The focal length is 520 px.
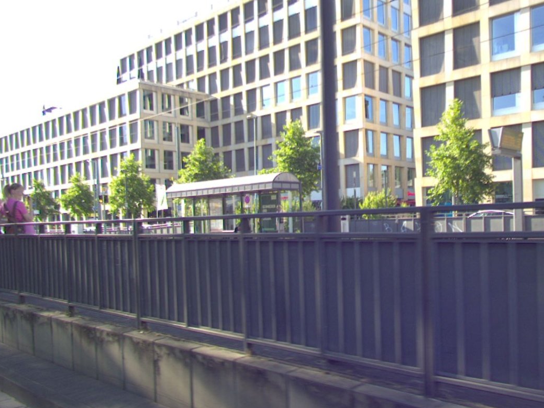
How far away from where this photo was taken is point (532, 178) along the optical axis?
33093 millimetres

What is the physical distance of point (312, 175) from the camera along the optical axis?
39.1 m

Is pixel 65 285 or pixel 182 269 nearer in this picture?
pixel 182 269

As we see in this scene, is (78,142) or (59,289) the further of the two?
(78,142)

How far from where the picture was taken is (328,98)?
3222 millimetres

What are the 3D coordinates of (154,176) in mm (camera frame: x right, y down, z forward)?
(-15172, -3472, 70545)

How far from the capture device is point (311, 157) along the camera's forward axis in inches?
1546

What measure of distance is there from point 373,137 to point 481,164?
30.2m

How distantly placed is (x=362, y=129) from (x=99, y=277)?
53759 millimetres

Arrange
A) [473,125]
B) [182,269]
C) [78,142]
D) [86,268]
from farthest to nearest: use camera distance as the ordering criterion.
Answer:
[78,142] > [473,125] > [86,268] > [182,269]

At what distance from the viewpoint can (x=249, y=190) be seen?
23.8 m

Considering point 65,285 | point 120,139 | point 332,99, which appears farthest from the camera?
point 120,139

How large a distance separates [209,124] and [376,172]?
2851cm

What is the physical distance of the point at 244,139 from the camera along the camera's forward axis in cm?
7100

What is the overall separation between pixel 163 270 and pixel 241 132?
68.5 meters

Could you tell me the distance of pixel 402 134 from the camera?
2460 inches

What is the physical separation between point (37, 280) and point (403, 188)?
59.3 m

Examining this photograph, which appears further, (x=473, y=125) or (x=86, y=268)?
(x=473, y=125)

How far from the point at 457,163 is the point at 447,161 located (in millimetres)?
905

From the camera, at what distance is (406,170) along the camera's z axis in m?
62.6

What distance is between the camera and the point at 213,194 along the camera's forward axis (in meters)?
25.7

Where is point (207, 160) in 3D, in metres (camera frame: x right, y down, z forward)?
(-5.70, -3.77, 48.17)

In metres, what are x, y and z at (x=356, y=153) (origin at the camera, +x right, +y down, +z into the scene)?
(9.45, -5.43, 57.66)
